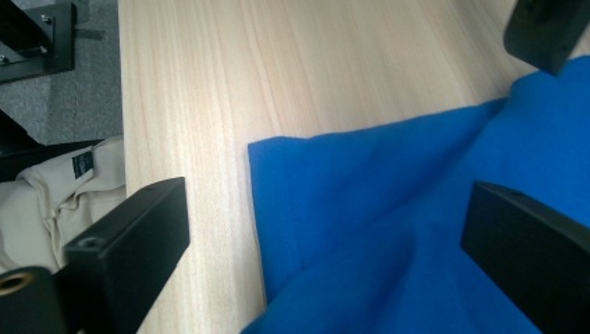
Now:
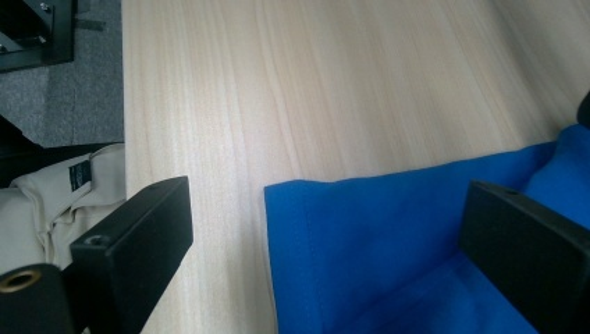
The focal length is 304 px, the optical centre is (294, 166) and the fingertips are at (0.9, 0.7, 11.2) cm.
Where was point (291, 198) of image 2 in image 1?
[272, 152]
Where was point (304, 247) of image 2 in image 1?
[284, 193]
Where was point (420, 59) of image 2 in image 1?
[390, 30]
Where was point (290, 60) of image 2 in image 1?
[271, 36]
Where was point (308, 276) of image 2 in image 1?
[288, 218]
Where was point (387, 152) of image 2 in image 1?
[359, 111]
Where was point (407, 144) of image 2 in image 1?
[377, 103]
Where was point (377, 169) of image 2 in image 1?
[350, 125]
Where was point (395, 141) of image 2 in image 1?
[367, 101]
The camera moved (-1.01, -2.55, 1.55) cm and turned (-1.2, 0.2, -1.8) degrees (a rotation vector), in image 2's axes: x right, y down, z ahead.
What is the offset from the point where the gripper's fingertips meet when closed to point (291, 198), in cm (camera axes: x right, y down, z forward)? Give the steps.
Match in image 1: (272, 152)
Lens distortion: small
Corrected for the turn = (272, 152) rotated by (1.2, -0.2, 1.8) degrees = (271, 145)
Parallax in y = 145 - 198 = -53 px
Pixels from centre = 145 - 166 = -21 px
Depth = (focal length * move down - pixels from centre * move ahead) / parallax = (304 * (-2.55) - (-21) * 1.55) / (-53) = (-775.2 - (-32.55)) / (-53) = -742.65 / (-53) = 14.0 cm
Right of the camera = (x - centre x) * depth / focal length = (291 - 294) * 14.0 / 304 = -0.1 cm
Down from the camera = (y - centre y) * depth / focal length = (198 - 166) * 14.0 / 304 = 1.5 cm
From the fingertips = (right, down, depth) - fingertips = (-0.1, 1.5, 14.0) - (0.9, 0.7, 11.2) = (-1.0, 0.8, 2.8) cm
Between the fingers? no
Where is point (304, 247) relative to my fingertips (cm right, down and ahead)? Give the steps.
Match in image 1: (284, 193)
Lens distortion: small
Corrected for the turn = (284, 193) rotated by (1.2, -0.2, 1.8) degrees = (282, 186)
Parallax in y = 186 - 247 = -61 px
Pixels from centre = 186 - 166 = 20 px
Depth = (focal length * move down - pixels from centre * move ahead) / parallax = (304 * (-2.55) - 20 * 1.55) / (-61) = (-775.2 - 31) / (-61) = -806.2 / (-61) = 13.2 cm
Right of the camera = (x - centre x) * depth / focal length = (304 - 294) * 13.2 / 304 = 0.4 cm
Down from the camera = (y - centre y) * depth / focal length = (247 - 166) * 13.2 / 304 = 3.5 cm
From the fingertips = (right, down, depth) - fingertips = (0.4, 3.5, 13.2) - (0.9, 0.7, 11.2) = (-0.5, 2.8, 2.0) cm
Between the fingers? no
